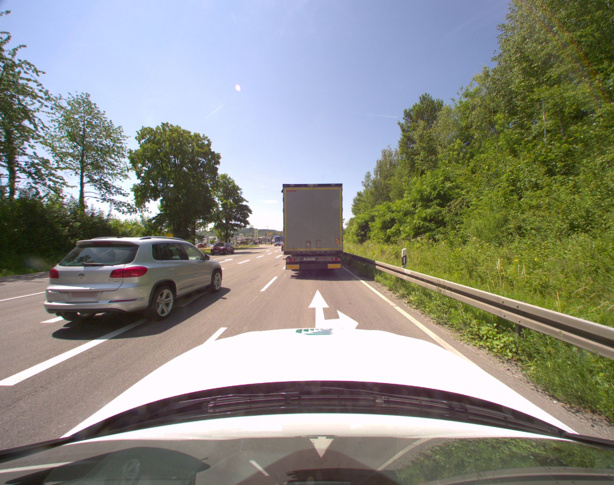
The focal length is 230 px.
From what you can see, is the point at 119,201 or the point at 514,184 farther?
the point at 119,201

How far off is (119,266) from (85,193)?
2909 cm

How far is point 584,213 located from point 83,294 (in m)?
12.0

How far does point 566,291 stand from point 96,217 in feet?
111

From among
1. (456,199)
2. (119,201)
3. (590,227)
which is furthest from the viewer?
(119,201)

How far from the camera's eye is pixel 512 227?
8.50 meters

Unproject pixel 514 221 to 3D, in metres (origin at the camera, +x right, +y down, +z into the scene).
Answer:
(7.58, -0.71, 8.55)

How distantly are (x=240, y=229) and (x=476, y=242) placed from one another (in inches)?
2331

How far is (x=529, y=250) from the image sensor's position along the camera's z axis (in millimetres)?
7666

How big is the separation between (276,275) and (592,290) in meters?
9.48

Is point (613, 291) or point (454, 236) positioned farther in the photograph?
point (454, 236)

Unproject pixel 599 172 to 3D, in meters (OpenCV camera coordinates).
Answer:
(9.38, -2.19, 7.47)

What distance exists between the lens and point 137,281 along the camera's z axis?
13.1 feet

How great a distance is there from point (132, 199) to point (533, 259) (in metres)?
36.7

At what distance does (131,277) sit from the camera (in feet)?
12.7

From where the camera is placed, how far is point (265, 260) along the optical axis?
18.8 metres

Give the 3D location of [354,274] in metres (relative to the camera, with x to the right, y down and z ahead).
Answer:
(1.99, 1.51, 10.64)

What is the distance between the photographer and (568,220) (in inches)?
273

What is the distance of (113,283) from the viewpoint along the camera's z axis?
3537mm

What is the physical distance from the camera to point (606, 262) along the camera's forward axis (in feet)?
16.2

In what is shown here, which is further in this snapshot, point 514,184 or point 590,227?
point 514,184

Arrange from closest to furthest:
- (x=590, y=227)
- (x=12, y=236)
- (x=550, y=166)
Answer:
(x=590, y=227) < (x=550, y=166) < (x=12, y=236)

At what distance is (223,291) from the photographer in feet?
24.0
